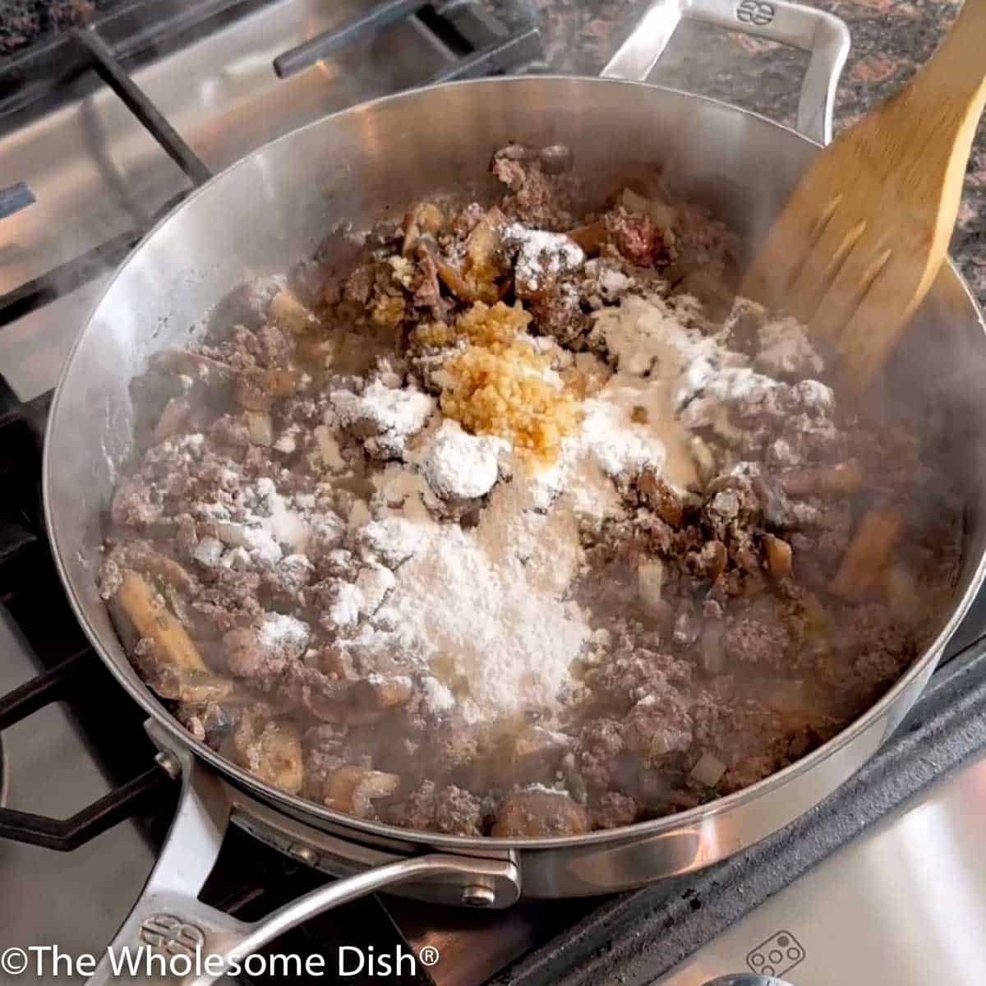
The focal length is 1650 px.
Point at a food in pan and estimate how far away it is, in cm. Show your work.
Position in the image: (521, 518)
Edges: (112, 518), (958, 523)
Apparent span = √((958 - 112)² + (523 - 518)²) = 846 px
True span ≈ 25.7 cm
Depth = focal length · true span / apparent span = 1650 · 25.7 / 846 = 50.1 cm
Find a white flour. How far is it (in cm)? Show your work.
Position in the image: (541, 255)
Edges: (504, 238), (582, 263)
Apparent span = √((582 - 504)² + (263 - 238)²) = 82 px
True span ≈ 2.7 cm
Depth = focal length · true span / apparent span = 1650 · 2.7 / 82 = 54.3 cm
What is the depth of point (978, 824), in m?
0.451
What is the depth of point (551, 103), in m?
0.562
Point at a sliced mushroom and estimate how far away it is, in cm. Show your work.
Position in the image: (158, 624)
Edges: (122, 573), (196, 672)
Apparent span = √((196 - 122)² + (672 - 573)²) = 124 px
True span ≈ 3.7 cm
Depth = focal length · true span / apparent span = 1650 · 3.7 / 124 = 49.2 cm
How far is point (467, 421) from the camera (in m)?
0.518
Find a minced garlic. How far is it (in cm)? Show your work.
Position in the image: (501, 380)
Edges: (455, 321), (556, 455)
Apparent span = √((556 - 455)² + (455 - 321)²) = 168 px
True span ≈ 5.3 cm
Depth = focal length · true span / apparent span = 1650 · 5.3 / 168 = 52.1 cm
